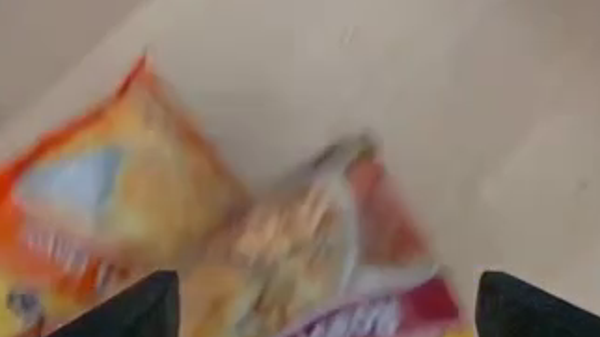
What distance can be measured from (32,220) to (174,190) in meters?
0.044

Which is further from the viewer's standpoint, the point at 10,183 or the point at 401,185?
the point at 401,185

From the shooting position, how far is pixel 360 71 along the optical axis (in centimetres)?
23.7

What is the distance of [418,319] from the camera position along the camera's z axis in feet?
0.575

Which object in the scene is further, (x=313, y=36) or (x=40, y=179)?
(x=313, y=36)

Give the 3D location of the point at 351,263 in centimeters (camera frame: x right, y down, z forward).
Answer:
(1.4, 2.6, 16.7)

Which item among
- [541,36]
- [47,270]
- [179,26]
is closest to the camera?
[47,270]

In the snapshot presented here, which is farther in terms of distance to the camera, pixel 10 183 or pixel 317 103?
pixel 317 103

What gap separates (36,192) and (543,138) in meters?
0.192

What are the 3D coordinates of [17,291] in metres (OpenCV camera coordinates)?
(-0.085, 0.037, 0.175)

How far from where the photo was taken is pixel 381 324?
16.9 centimetres

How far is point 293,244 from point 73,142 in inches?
3.10

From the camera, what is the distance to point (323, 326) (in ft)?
0.533

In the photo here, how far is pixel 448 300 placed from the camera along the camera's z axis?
182 millimetres

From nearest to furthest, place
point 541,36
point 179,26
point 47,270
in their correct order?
point 47,270, point 179,26, point 541,36

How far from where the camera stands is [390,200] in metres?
0.183

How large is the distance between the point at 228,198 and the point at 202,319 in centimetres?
5.1

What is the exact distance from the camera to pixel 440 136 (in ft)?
0.790

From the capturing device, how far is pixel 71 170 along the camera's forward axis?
0.602ft

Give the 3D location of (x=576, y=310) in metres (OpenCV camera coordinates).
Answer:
(0.041, 0.021, 0.090)

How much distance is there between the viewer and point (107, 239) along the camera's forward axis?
0.183 meters

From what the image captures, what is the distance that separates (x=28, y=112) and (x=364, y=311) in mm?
139

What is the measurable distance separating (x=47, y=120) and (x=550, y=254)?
0.201m
